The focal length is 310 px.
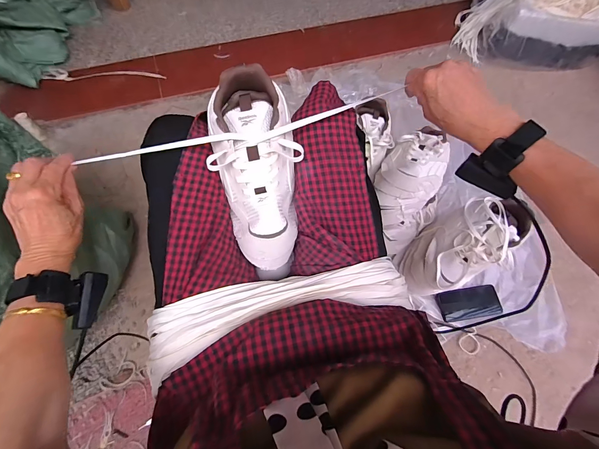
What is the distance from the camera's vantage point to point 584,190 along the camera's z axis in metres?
0.29

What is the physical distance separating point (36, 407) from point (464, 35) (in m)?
1.37

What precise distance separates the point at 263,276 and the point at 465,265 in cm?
46.1

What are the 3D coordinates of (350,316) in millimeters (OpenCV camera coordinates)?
(56, 100, 334)

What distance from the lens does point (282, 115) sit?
15.80 inches

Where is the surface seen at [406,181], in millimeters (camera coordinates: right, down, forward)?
(247, -99, 711)

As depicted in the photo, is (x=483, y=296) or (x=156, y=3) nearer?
(x=483, y=296)

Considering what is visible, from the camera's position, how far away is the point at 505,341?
0.77m

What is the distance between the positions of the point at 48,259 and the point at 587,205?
0.56m

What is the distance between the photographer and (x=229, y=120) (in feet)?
1.31

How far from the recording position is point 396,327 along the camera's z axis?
32.2cm

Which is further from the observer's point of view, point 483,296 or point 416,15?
point 416,15

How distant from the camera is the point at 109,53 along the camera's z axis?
3.295 feet

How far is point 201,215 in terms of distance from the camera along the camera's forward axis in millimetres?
401

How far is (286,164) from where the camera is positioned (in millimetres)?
413

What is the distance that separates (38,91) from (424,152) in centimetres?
114.4

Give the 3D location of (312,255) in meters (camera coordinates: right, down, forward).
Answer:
(0.017, 0.043, 0.428)

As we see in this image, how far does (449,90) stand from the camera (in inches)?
14.08

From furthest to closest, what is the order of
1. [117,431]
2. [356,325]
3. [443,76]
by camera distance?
[117,431]
[443,76]
[356,325]

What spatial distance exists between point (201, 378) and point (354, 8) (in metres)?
1.31

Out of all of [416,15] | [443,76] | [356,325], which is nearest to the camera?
[356,325]

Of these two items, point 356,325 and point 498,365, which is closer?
point 356,325

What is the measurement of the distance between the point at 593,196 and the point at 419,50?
0.96 meters
